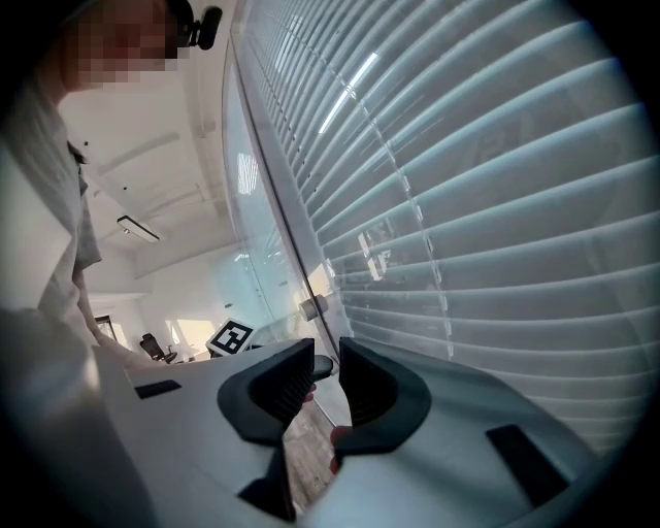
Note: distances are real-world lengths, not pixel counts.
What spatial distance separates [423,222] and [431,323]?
81 millimetres

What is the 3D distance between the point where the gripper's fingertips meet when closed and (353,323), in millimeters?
120

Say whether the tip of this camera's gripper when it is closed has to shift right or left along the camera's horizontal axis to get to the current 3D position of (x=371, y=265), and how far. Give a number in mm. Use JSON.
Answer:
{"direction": "right", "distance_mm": 50}

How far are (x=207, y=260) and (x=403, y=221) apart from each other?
14.527 ft

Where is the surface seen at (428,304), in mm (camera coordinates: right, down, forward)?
(79, 32, 108)

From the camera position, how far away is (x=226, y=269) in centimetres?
356.3

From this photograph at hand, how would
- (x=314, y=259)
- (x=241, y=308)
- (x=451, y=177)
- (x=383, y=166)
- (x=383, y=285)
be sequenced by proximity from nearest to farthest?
(x=451, y=177) < (x=383, y=166) < (x=383, y=285) < (x=314, y=259) < (x=241, y=308)

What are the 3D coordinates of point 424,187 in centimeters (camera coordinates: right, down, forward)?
(6.2, -4.9, 8.4)

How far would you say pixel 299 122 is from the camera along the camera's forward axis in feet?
0.527

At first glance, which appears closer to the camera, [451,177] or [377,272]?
[451,177]

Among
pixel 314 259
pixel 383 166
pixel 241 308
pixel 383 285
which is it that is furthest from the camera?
pixel 241 308

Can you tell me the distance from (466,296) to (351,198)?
12.5 cm

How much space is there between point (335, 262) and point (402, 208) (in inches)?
4.53

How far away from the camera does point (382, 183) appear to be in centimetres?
10.9

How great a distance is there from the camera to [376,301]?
15.9 centimetres

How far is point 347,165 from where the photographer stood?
131mm

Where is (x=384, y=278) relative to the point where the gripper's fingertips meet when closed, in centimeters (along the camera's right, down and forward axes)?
(6.0, -3.9, 3.5)

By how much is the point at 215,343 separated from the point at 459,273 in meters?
0.309

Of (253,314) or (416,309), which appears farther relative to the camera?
(253,314)

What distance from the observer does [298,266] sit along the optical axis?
238 mm

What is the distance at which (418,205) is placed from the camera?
9.3cm

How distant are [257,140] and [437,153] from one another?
297 millimetres

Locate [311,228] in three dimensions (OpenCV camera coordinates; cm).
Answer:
(-2.4, -5.3, 22.5)

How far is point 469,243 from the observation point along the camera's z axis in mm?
72

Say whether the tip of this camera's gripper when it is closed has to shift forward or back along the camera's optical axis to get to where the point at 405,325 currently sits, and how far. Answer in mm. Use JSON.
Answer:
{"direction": "forward", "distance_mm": 28}

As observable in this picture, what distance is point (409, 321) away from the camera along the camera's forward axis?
0.420 ft

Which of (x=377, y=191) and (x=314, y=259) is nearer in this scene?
(x=377, y=191)
